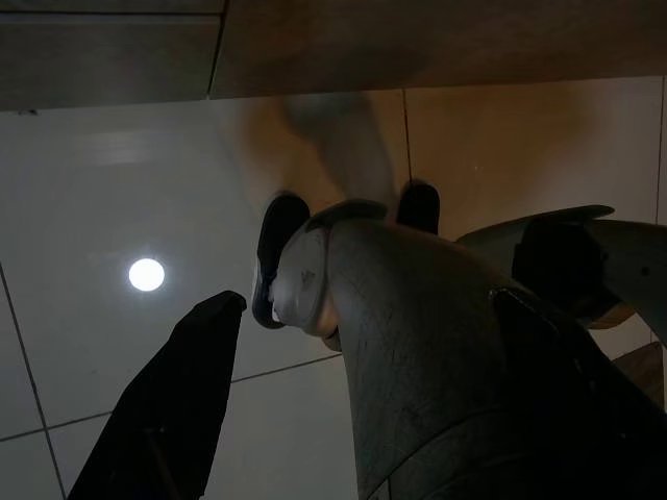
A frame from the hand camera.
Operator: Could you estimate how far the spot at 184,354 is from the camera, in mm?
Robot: The spot at 184,354 sits about 82 millimetres away.
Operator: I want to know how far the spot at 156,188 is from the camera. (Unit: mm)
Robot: Somewhere near 556 millimetres.
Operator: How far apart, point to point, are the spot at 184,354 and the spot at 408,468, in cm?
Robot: My estimate is 6.1 centimetres.
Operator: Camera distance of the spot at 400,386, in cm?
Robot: Looks like 12.5 centimetres.
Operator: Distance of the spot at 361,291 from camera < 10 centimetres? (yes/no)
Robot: no
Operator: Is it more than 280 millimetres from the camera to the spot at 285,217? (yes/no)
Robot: yes
